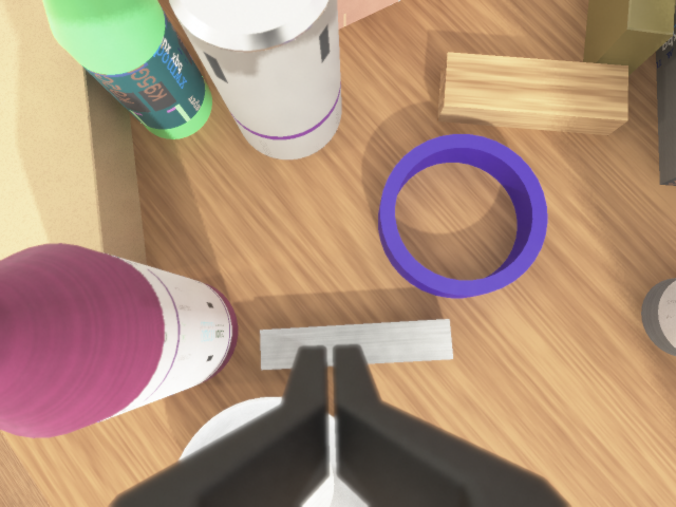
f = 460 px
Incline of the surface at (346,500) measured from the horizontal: 49 deg
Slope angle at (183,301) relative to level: 90 deg
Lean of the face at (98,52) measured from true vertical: 24 deg
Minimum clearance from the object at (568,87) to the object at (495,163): 18 mm
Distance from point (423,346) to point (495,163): 114 mm
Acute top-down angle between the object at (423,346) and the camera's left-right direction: 3 deg
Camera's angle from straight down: 9 deg
